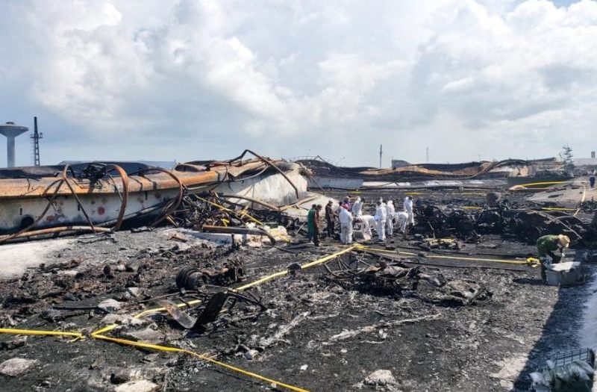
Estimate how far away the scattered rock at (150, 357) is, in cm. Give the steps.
Edge pixels: (141, 360), (159, 356)
Actual size ≈ 26.0 cm
Size in the image = √((159 − 141)² + (360 − 356)²) = 18 px
Focal length ≈ 420 px
Distance from the camera = focal length × actual size / size in the image = 420 × 26.0 / 18 = 606.7 cm
